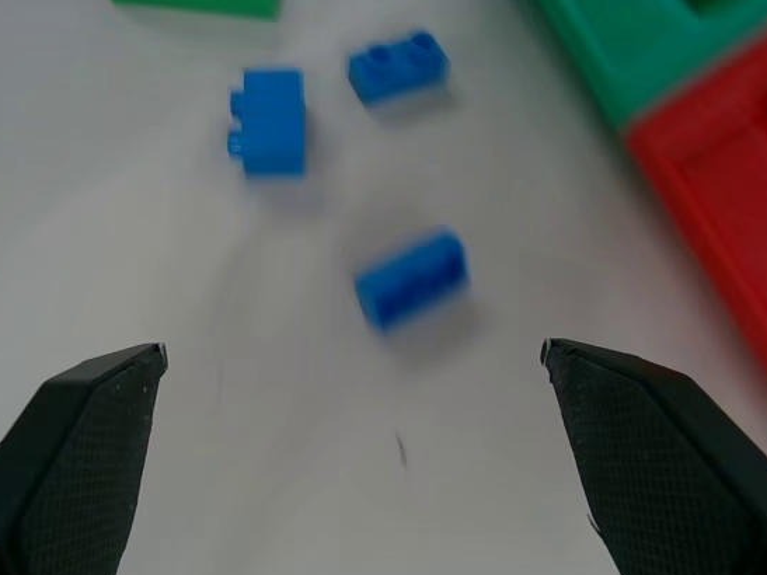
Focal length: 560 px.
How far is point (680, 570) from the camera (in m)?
0.066
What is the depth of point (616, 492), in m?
0.079
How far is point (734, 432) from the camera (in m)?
0.066
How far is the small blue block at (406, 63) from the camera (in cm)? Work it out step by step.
True size ≈ 3.3 cm
Edges: (351, 80), (444, 52)
Apparent size = √((444 - 351)² + (80 - 52)²) = 97 px
Distance from the camera = focal length · true size / apparent size = 560 · 3.3 / 97 = 19.1 cm
